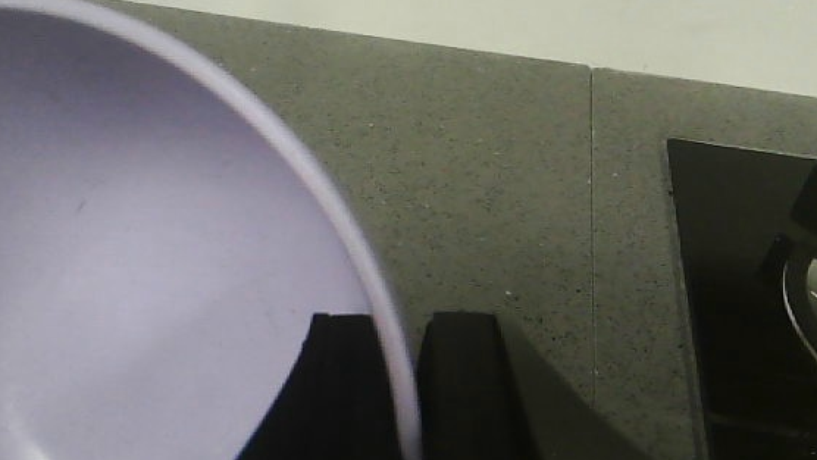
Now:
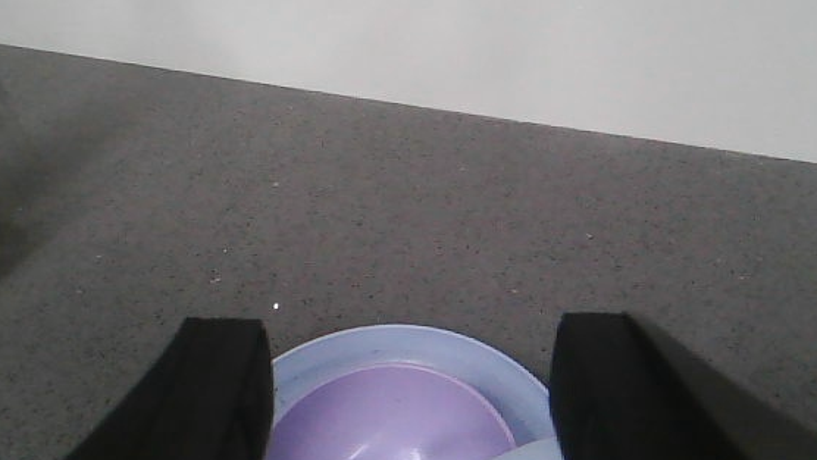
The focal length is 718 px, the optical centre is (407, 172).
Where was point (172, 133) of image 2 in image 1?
out of view
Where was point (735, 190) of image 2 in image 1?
[496, 84]
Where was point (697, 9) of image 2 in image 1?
out of view
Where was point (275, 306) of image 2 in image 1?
hidden
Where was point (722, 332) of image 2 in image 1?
[478, 196]
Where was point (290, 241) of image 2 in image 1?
hidden
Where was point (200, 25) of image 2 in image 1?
out of view
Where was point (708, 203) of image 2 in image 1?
[474, 95]
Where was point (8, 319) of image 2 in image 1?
out of view
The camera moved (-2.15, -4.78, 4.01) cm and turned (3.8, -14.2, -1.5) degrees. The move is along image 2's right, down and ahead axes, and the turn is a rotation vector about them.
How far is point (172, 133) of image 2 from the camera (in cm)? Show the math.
Match in image 1: out of view, so can't triangulate
Depth by eye ≈ 71.9 cm
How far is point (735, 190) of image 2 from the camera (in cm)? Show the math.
Match in image 1: (496, 84)
Lens distortion: small
With the camera's turn undone = (496, 84) rotated by (-3.8, 14.2, 1.5) degrees = (687, 133)
Disparity in y = 133 − 190 = -57 px
Pixels from centre = 133 − 172 = -39 px
Depth = (focal length × move down − pixels from centre × move ahead) ÷ disparity = (718 × (-4.78) − (-39) × 4.01) ÷ (-57) = (-3432.04 − (-156.39)) ÷ (-57) = -3275.65 ÷ (-57) = 57.5 cm
